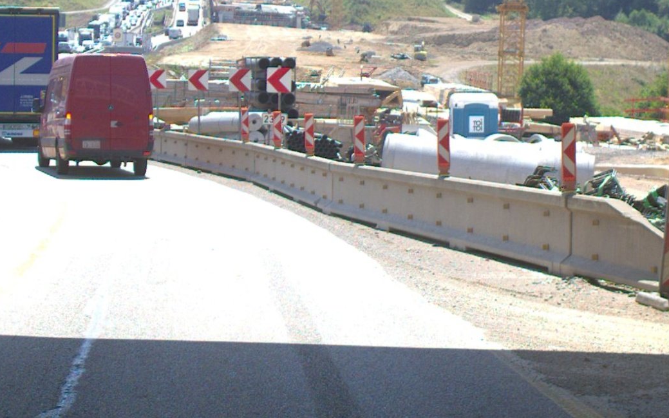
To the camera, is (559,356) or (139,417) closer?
(139,417)

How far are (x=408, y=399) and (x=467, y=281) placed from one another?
8736 millimetres

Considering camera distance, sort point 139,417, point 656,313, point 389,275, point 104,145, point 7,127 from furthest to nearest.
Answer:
1. point 7,127
2. point 104,145
3. point 389,275
4. point 656,313
5. point 139,417

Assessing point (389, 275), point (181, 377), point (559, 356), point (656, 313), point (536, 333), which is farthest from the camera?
point (389, 275)

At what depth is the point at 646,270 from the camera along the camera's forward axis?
2028 cm

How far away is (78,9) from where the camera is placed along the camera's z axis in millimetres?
62891

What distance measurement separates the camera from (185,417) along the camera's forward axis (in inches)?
448

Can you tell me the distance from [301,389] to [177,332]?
3.31 m

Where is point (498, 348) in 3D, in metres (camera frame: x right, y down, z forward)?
(1.11, 0.94, 15.07)

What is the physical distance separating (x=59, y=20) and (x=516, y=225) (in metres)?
39.9

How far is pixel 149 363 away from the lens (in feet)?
45.3

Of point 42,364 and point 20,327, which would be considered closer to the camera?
point 42,364

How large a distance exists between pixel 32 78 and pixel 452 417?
5209cm

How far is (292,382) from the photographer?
13.1 m

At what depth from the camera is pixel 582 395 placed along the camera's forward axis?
1261 cm

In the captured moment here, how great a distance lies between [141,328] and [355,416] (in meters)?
5.04

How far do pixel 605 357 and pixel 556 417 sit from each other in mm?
3055

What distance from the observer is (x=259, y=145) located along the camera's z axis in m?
46.7

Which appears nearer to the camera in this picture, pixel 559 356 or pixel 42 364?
pixel 42 364

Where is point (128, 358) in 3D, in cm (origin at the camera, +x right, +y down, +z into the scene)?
(-132, 95, 1415)

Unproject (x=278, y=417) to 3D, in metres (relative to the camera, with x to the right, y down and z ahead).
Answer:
(-0.29, 1.07, 11.44)

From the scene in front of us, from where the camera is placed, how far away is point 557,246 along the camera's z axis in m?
22.6

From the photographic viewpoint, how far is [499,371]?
1371 centimetres
